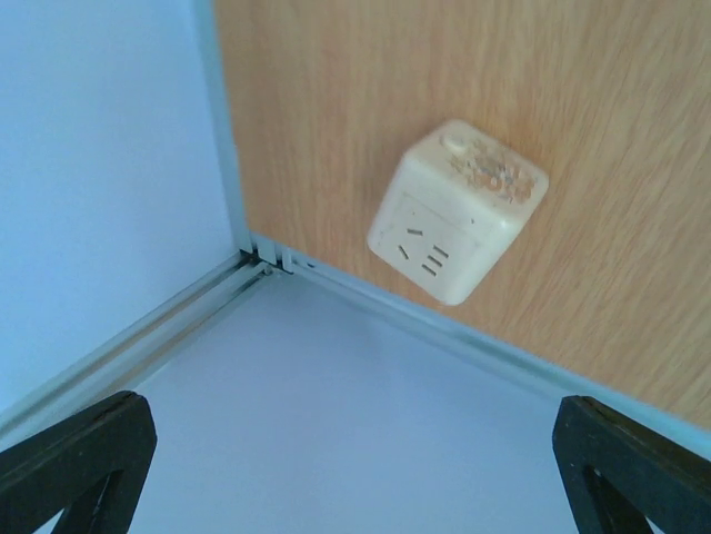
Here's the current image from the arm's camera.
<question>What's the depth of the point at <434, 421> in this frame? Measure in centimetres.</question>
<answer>roughly 30.3cm</answer>
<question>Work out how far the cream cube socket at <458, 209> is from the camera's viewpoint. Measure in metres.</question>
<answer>roughly 0.173m</answer>
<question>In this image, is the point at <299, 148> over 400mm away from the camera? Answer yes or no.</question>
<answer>no</answer>
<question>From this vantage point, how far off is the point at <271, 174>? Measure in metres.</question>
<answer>roughly 0.309m</answer>
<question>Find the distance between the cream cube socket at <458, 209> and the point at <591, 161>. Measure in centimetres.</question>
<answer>roughly 6.8cm</answer>
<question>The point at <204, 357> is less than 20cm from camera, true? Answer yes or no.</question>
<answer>no</answer>
